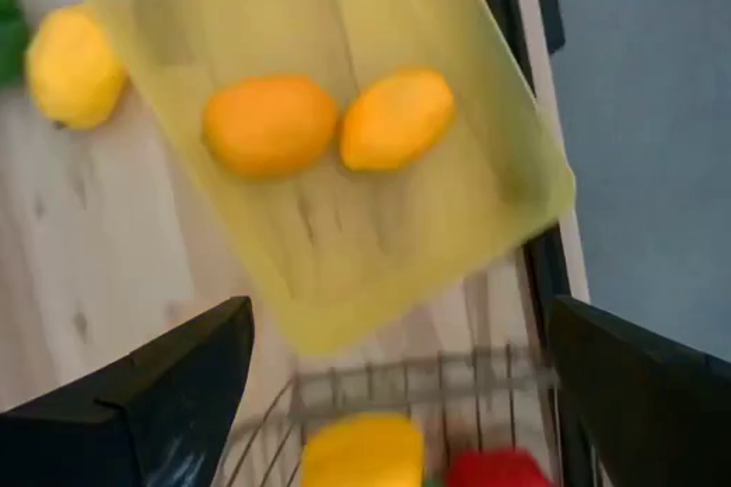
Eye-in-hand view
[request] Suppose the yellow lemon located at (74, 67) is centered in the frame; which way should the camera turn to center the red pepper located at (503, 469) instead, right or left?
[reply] right
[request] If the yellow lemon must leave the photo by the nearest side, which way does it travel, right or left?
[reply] left
